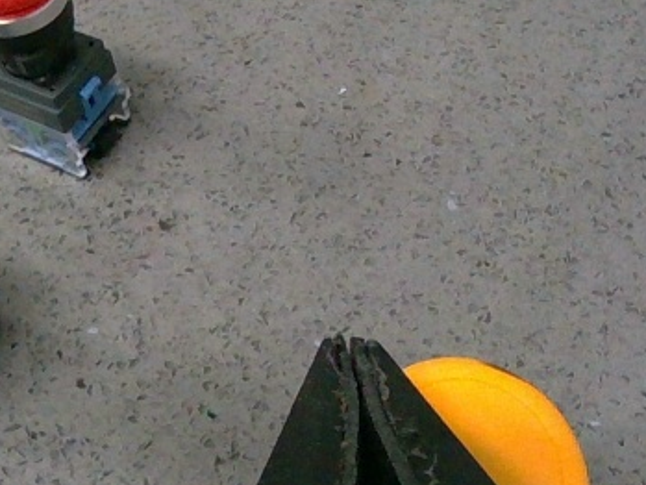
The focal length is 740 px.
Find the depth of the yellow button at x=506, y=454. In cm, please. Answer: 11.8 cm
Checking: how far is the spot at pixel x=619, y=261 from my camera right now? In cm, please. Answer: 22.9 cm
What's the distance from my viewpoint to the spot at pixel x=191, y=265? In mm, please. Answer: 223 mm
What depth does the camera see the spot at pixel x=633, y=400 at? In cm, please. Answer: 20.8 cm
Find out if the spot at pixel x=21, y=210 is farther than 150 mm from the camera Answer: yes
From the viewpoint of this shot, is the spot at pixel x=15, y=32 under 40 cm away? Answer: yes
